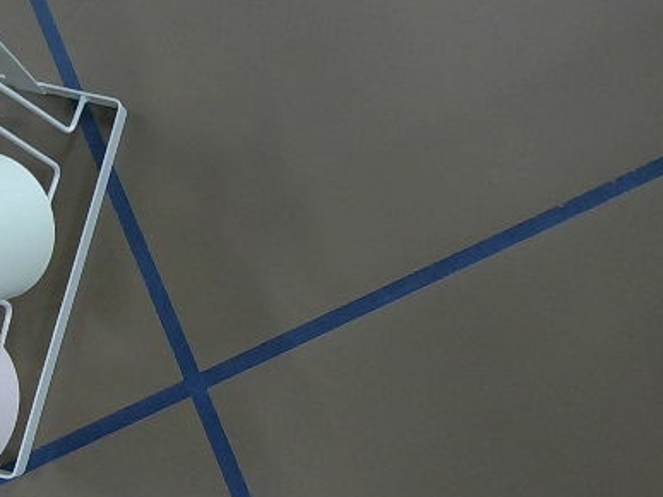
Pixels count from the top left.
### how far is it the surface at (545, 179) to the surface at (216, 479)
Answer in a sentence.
Measured in 3D, the distance from the surface at (545, 179) to the surface at (216, 479) is 10.1 in.

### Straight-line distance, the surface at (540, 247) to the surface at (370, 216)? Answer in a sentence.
The vector from the surface at (540, 247) to the surface at (370, 216) has a length of 3.9 in.

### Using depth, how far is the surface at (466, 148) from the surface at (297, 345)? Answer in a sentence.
The distance separating the surface at (466, 148) and the surface at (297, 345) is roughly 6.1 in.

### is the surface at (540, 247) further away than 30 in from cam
No.

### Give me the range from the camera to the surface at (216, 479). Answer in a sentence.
The surface at (216, 479) lies at roughly 17.7 in from the camera.

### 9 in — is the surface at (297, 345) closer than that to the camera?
No.

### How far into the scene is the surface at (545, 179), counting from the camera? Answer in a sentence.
The image puts the surface at (545, 179) at a depth of 18.9 in.

